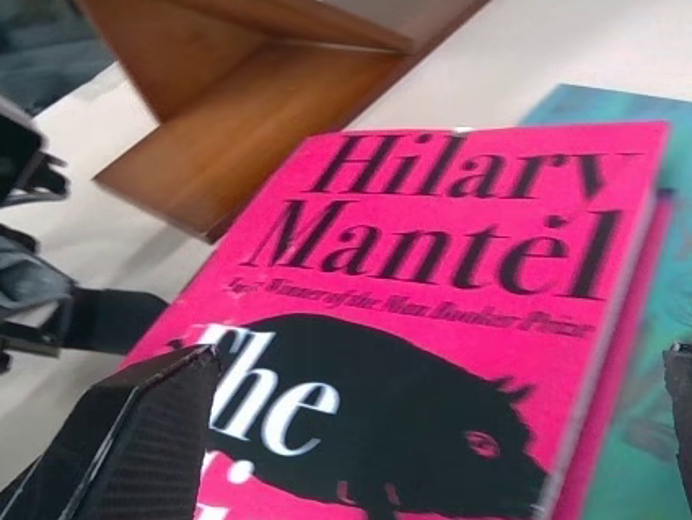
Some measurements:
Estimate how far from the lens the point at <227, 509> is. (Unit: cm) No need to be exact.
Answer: About 17 cm.
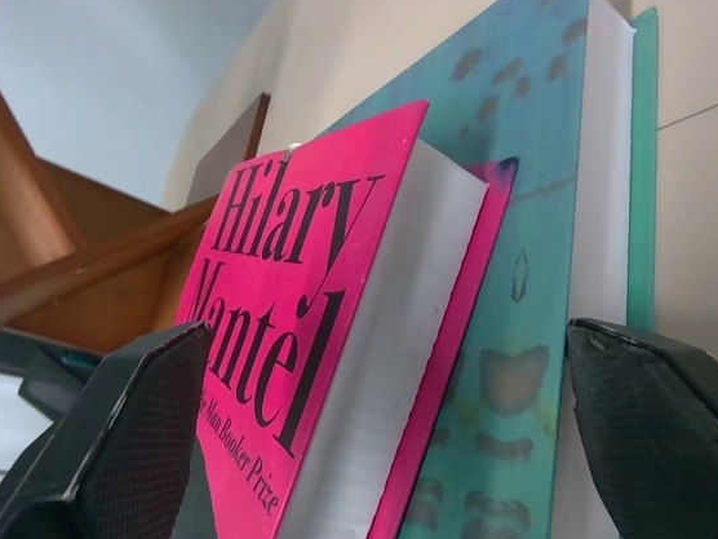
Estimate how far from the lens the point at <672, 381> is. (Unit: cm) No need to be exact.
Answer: About 7 cm.
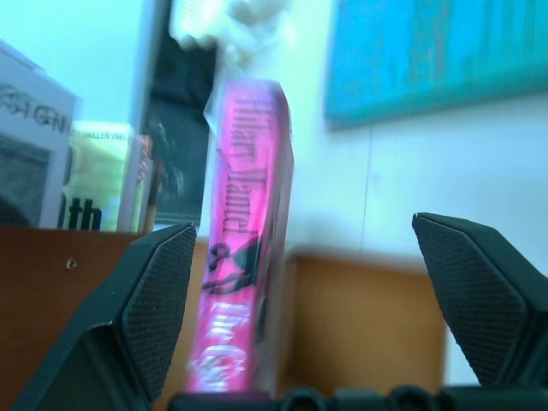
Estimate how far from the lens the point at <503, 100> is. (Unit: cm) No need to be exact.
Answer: About 28 cm.
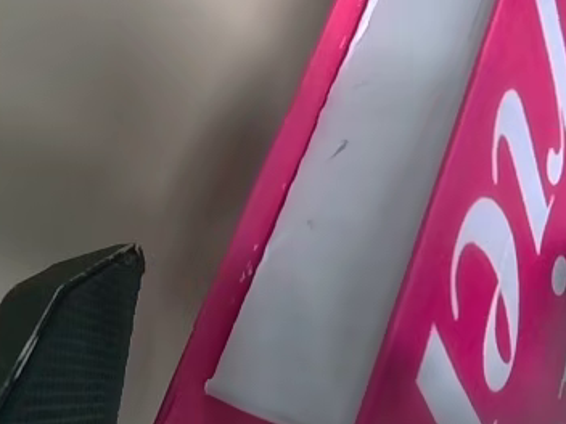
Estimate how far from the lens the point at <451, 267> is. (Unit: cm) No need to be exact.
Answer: About 8 cm.
